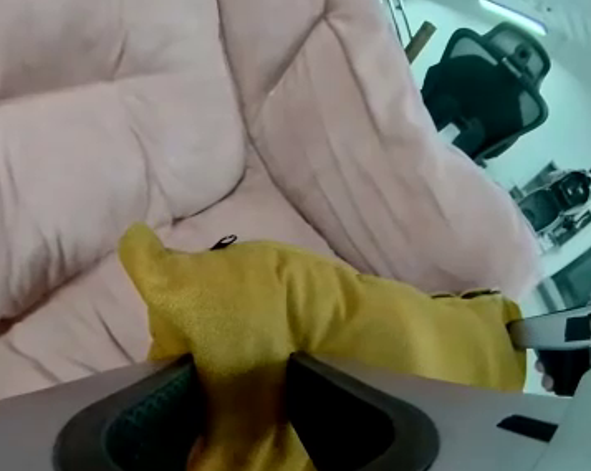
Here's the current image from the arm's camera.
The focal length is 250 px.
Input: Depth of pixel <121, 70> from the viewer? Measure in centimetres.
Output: 15.1cm
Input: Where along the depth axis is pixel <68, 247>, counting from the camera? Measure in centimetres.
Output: 13.2cm
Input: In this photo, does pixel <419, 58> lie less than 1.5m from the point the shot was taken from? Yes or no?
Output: no
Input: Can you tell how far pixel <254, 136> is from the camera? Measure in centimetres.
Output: 26.4cm
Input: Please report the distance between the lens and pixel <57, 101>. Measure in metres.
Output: 0.116m
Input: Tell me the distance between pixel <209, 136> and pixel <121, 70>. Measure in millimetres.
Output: 99mm
